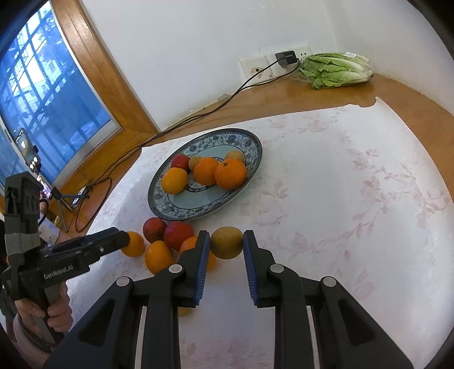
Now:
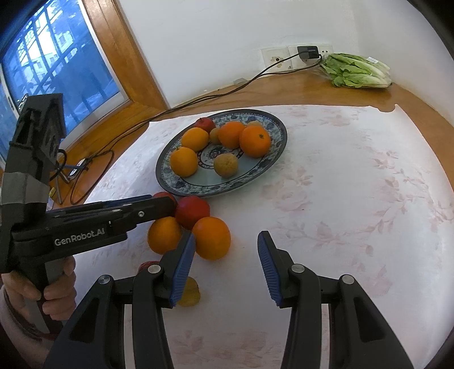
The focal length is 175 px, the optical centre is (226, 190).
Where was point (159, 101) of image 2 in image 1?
[148, 126]
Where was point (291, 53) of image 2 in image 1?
[270, 62]
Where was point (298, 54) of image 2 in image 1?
[277, 62]
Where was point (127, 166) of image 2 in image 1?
[124, 193]
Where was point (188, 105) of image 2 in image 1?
[177, 127]
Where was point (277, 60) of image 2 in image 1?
[257, 71]
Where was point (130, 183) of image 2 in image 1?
[128, 209]
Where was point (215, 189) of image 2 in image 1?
[199, 211]
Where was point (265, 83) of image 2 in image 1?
[249, 96]
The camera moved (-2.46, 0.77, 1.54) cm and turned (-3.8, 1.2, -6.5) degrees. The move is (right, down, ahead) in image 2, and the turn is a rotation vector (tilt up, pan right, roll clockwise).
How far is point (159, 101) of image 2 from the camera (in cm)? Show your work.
Match in image 1: (148, 126)
Lens distortion: too large to triangulate
Depth ≈ 45.9 cm
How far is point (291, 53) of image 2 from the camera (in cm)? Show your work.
Match in image 1: (270, 62)
Lens distortion: too large to triangulate
Depth ≈ 39.2 cm
